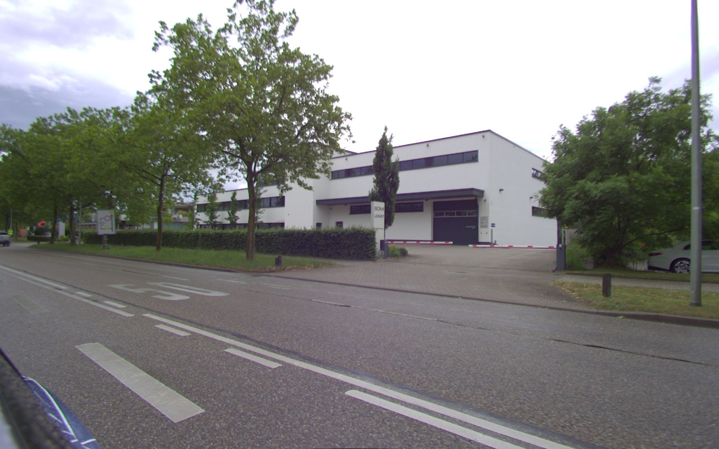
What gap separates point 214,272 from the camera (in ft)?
55.8

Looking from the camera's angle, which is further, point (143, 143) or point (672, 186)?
point (143, 143)

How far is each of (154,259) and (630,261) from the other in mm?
25726

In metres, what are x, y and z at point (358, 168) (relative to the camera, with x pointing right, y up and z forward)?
(0.53, 5.55, 39.17)

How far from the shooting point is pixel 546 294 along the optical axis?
995 centimetres

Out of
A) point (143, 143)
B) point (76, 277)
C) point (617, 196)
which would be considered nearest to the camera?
point (617, 196)

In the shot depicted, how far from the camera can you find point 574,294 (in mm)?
9653

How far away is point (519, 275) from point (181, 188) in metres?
26.6

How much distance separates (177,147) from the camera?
19.8m

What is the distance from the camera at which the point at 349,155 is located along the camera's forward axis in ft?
146

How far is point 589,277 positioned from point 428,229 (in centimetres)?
2072

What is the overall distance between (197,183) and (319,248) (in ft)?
37.3

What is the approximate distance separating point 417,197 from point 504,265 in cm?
1502

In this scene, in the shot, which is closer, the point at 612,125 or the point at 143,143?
the point at 612,125

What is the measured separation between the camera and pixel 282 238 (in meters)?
24.3

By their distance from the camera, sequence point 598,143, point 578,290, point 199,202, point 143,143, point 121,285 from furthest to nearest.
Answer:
point 199,202, point 143,143, point 598,143, point 121,285, point 578,290

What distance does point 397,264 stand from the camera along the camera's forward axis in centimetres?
1814

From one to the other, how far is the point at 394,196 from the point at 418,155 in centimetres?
1259

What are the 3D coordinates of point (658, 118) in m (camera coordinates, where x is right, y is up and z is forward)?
(10.06, 3.35, 12.34)

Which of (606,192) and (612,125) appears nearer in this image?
(606,192)

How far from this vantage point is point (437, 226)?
33.4m

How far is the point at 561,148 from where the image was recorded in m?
16.6

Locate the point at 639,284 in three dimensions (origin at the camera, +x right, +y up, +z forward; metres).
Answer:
(8.32, -1.72, 10.90)
